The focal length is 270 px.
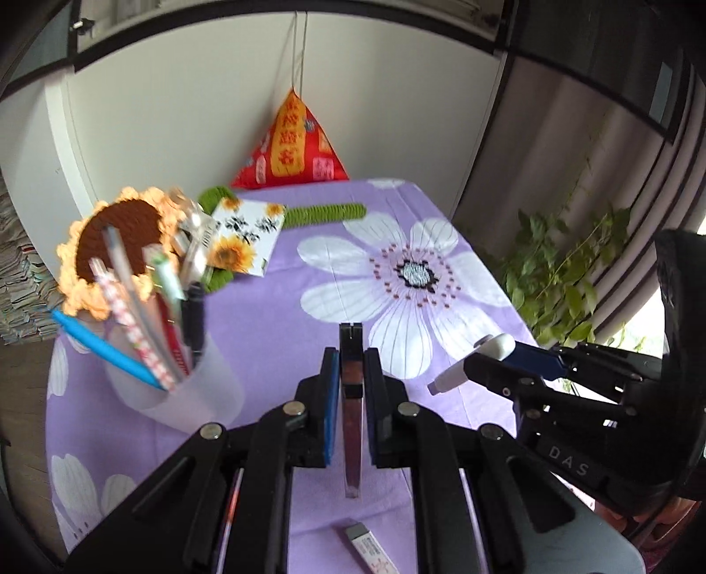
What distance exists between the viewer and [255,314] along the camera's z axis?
25.0cm

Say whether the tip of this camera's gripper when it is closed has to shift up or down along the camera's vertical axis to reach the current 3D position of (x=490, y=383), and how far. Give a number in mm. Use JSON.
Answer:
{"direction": "down", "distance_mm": 20}

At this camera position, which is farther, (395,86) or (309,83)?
(395,86)

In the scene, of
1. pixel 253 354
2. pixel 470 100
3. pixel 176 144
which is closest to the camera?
pixel 253 354

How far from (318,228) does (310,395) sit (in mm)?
281

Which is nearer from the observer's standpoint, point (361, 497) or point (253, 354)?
point (361, 497)

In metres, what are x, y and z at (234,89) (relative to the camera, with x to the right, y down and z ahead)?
(-0.235, -0.386, 0.383)

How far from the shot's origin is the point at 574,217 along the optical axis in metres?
0.45

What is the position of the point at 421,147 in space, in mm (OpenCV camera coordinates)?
(178, -378, 641)

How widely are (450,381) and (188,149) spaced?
609 millimetres

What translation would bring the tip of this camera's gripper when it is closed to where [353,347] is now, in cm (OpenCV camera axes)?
(0.0, -0.9, -1.4)

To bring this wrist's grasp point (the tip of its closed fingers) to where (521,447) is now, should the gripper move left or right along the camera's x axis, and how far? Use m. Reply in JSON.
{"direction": "right", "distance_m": 0.048}

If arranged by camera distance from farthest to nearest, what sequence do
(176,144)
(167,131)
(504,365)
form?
1. (176,144)
2. (167,131)
3. (504,365)

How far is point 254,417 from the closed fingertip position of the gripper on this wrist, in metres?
0.12

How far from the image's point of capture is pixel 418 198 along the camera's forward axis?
42.1 cm

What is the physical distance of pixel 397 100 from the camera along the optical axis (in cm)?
51.4

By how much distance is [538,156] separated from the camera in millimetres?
545

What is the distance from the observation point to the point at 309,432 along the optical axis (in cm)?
7.3

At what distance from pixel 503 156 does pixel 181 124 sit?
2.783ft

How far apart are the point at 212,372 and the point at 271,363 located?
8.6 centimetres

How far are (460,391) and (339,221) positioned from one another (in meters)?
0.26

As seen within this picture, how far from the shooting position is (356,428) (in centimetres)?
11.3

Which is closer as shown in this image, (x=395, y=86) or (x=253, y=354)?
(x=253, y=354)

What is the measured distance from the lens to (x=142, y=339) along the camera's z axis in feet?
0.41

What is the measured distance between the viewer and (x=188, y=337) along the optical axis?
0.390 feet

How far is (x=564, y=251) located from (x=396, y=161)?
47.8cm

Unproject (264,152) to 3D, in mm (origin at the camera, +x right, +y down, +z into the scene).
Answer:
(-161, -241, 421)
